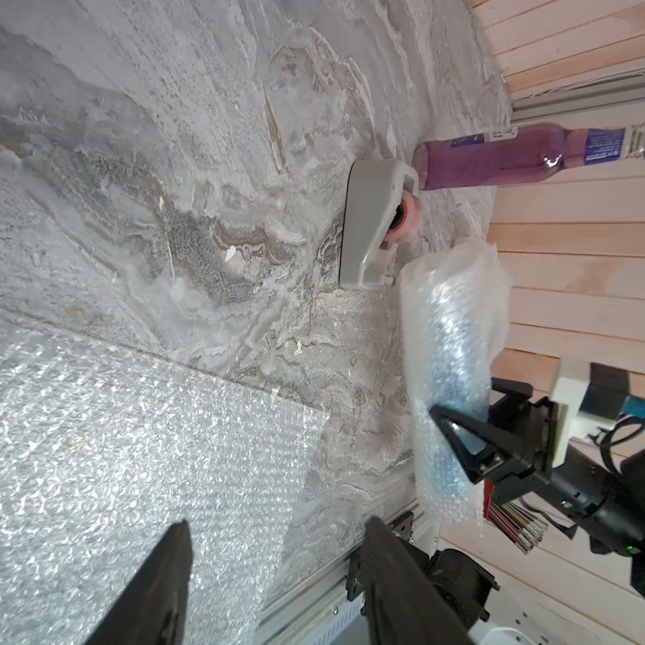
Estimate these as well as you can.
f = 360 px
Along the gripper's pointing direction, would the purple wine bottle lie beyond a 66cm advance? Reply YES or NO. NO.
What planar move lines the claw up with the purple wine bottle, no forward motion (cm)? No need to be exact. 25cm to the right, 7cm up.
